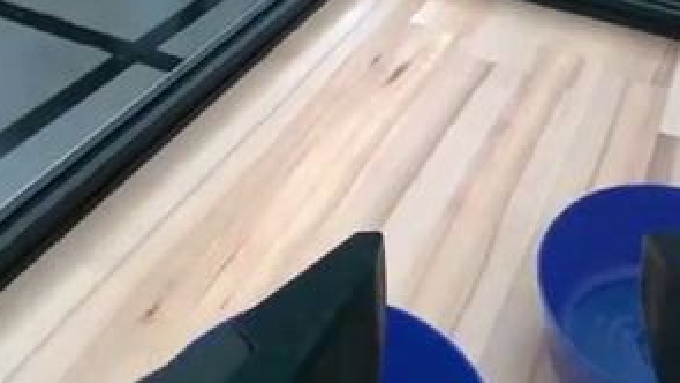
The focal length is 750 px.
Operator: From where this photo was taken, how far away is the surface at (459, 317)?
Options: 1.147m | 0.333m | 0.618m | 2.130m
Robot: 0.333m
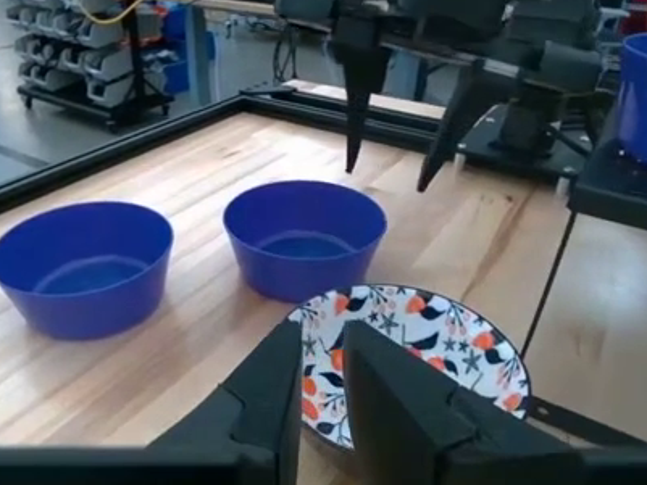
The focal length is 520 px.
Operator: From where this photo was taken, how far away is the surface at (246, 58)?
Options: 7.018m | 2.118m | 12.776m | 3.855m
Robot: 3.855m
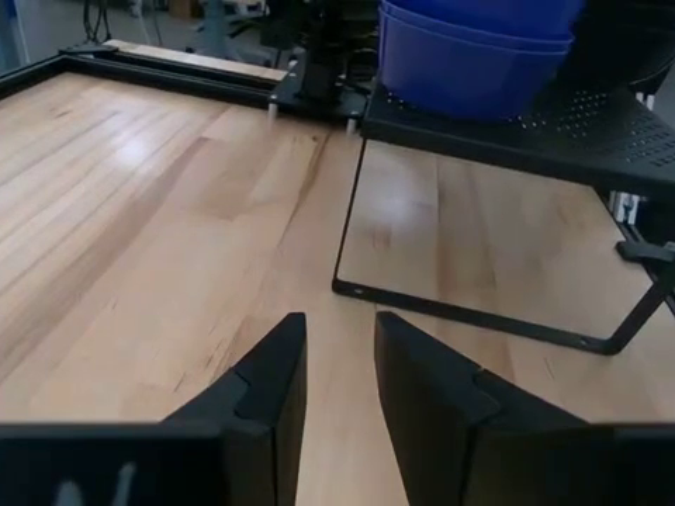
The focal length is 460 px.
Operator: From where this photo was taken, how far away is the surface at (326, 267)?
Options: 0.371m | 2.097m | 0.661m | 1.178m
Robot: 0.371m
